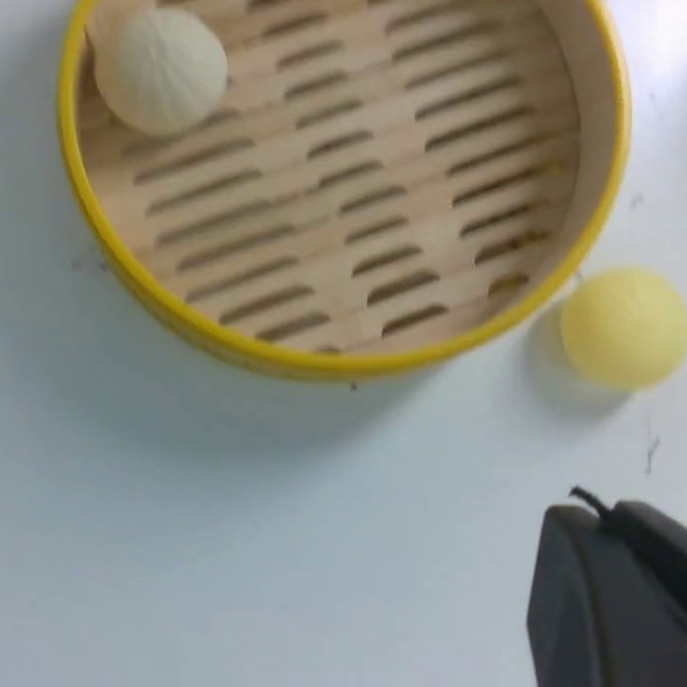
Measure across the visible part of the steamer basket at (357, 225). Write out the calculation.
Physical size: about 21.0 cm
Opposite edges: (75, 189), (616, 189)
Size in the image = 616 - 75 = 541 px
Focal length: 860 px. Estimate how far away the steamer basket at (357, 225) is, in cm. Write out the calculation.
Depth = focal length * physical size / size in the image = 860 * 21.0 / 541 = 33.4 cm
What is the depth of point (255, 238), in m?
0.364
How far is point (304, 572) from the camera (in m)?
0.377
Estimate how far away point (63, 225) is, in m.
0.385
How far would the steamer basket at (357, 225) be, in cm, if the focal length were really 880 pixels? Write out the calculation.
Depth = focal length * physical size / size in the image = 880 * 21.0 / 541 = 34.2 cm
